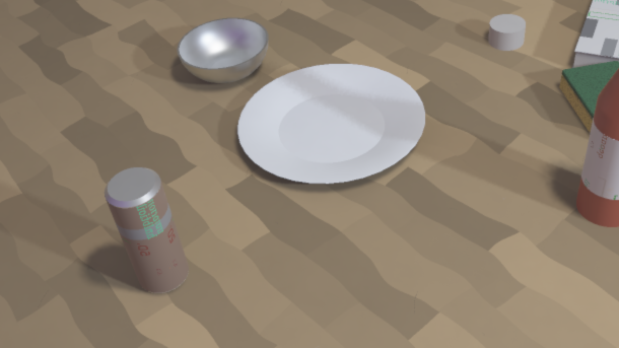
* **the plate located at (331, 123) distance from viewpoint (inches):** 36.4
* **est. distance the bowl located at (223, 49) to the plate located at (331, 123) (inches):** 9.2
* **depth at the spot at (311, 36) (inches):** 42.6
* **depth of the cylinder located at (506, 31) (inches):** 39.0
* **camera depth of the spot at (582, 77) (inches):** 35.6
* **camera proximity the spot at (150, 229) vs the bowl located at (223, 49):** spot at (150, 229)
